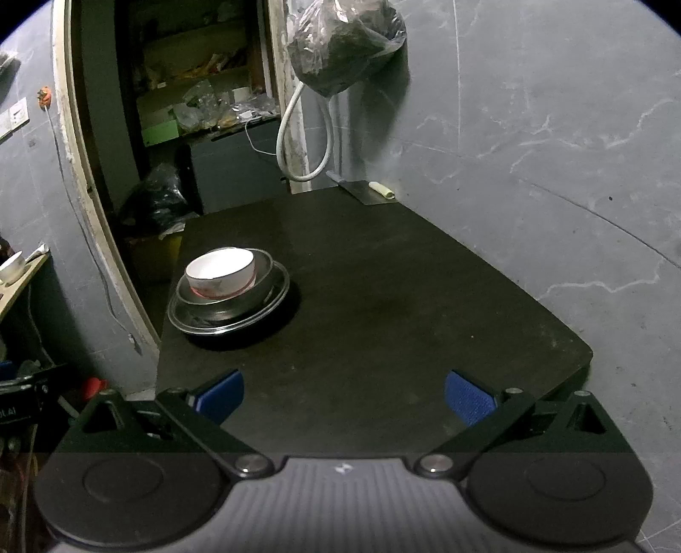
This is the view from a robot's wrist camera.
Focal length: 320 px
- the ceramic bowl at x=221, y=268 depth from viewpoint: 35 cm
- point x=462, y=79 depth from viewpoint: 37 cm
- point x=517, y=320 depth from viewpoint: 35 cm
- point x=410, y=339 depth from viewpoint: 34 cm
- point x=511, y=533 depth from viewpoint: 3 cm
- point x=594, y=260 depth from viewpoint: 27 cm
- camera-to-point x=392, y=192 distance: 69 cm
